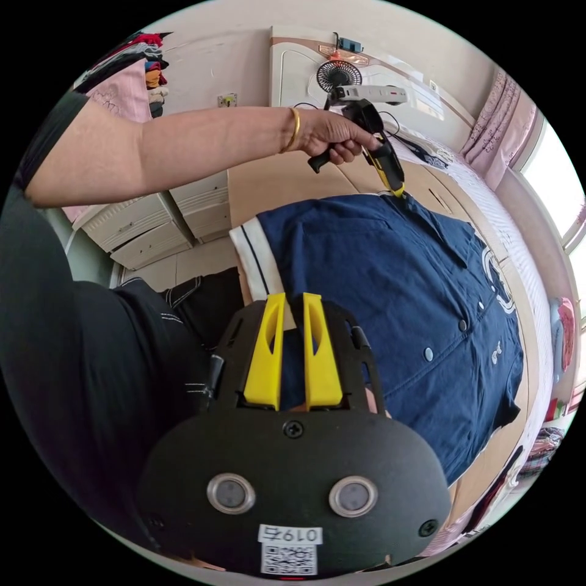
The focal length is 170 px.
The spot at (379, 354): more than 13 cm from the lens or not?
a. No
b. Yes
b. Yes
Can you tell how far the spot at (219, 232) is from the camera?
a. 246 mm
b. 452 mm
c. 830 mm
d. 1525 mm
d. 1525 mm
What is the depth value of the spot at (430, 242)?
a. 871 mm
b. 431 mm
b. 431 mm
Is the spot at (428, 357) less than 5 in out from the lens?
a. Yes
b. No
b. No
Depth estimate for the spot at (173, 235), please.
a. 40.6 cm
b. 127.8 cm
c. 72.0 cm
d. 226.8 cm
b. 127.8 cm
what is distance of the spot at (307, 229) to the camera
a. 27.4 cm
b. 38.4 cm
b. 38.4 cm
